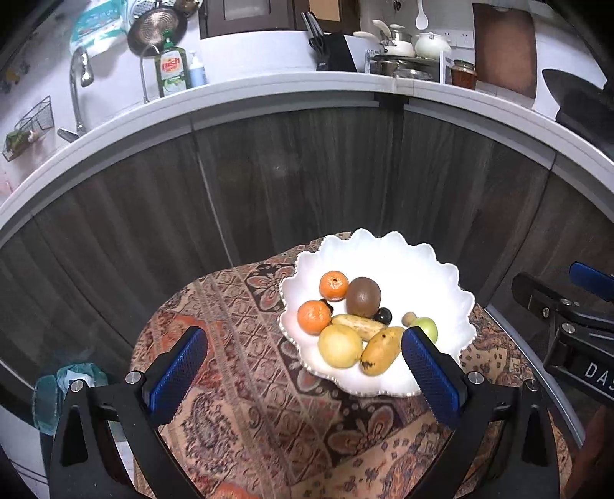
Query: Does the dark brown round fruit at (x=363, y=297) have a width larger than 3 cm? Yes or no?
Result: yes
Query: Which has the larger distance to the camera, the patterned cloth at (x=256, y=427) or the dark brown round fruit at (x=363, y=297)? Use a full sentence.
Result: Depth comparison of the patterned cloth at (x=256, y=427) and the dark brown round fruit at (x=363, y=297): the farther is the dark brown round fruit.
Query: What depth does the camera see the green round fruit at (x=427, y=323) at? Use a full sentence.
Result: In this image, the depth of the green round fruit at (x=427, y=323) is roughly 27.9 cm.
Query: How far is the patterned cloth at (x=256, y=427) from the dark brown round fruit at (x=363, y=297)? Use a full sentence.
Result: The dark brown round fruit at (x=363, y=297) lies at a distance from the patterned cloth at (x=256, y=427) of about 22.6 cm.
